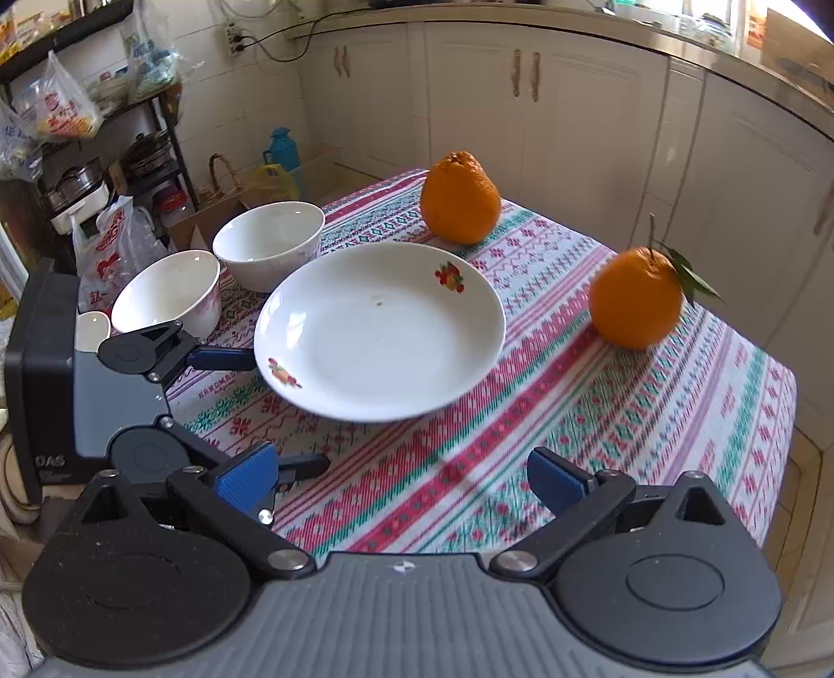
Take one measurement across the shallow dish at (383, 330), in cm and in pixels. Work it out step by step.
Real size: about 18.0 cm
Edges: (254, 347), (504, 318)
Apparent size = sqrt((504 - 254)^2 + (347 - 318)^2) = 252 px
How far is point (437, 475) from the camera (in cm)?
23.1
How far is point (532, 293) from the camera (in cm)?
33.0
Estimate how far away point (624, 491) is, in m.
0.077
